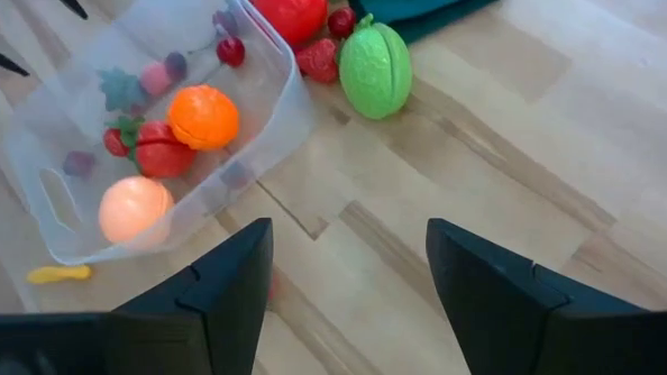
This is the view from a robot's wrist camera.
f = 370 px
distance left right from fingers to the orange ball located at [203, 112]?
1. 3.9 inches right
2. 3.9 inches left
2

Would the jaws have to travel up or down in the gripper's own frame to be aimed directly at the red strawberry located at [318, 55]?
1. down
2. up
2

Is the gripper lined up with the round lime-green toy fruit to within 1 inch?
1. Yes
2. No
2

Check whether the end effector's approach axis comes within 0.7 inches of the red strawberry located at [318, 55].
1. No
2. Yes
1

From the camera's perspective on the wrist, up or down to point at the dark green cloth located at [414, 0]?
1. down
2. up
2

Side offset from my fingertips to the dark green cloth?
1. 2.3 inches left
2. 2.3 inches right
2

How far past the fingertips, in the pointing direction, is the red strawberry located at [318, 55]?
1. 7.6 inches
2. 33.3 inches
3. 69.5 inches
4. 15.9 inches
1

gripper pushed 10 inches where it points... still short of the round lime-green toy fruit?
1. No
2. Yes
1

